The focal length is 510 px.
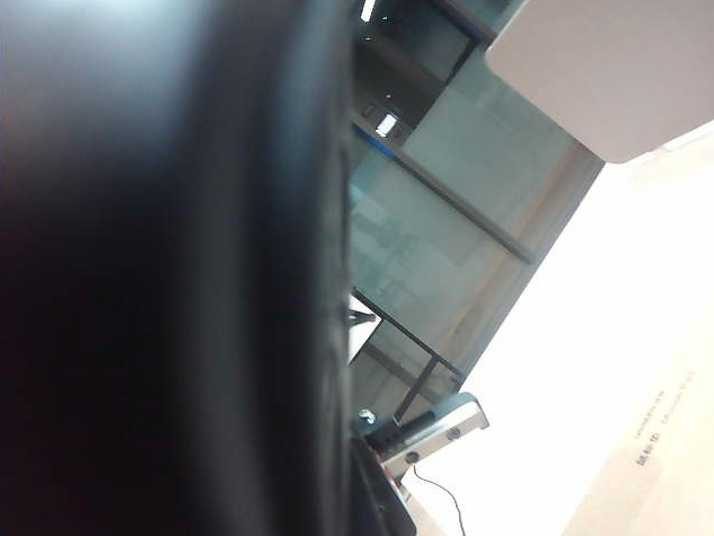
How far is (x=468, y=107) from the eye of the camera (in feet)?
8.719

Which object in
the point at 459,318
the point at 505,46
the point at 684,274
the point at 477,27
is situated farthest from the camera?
the point at 477,27

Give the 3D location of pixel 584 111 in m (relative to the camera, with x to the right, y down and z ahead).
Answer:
(0.385, -0.265, 0.865)

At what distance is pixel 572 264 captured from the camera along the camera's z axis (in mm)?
880

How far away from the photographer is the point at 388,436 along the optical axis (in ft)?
0.746

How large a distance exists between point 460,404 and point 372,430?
0.041 m

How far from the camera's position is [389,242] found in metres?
2.481

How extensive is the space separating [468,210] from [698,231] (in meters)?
1.920

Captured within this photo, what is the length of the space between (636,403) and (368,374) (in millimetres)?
1886

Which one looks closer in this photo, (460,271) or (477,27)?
(460,271)

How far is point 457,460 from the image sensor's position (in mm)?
784

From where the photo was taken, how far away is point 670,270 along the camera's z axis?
24.74 inches

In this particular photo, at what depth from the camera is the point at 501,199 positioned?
8.424ft

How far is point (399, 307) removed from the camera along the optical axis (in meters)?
2.426

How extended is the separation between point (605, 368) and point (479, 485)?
227mm

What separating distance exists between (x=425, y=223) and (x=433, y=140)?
1.466 feet

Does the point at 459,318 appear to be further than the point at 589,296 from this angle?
Yes

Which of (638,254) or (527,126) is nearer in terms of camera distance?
(638,254)

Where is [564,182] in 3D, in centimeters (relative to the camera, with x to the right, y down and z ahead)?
(105.7, -43.7, 260.6)

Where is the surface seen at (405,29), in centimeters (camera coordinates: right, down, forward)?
(26.9, -132.0, 284.9)

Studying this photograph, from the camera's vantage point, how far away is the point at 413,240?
2488 mm

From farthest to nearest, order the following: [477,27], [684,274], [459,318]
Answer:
[477,27] → [459,318] → [684,274]

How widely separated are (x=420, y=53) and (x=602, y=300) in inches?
95.64
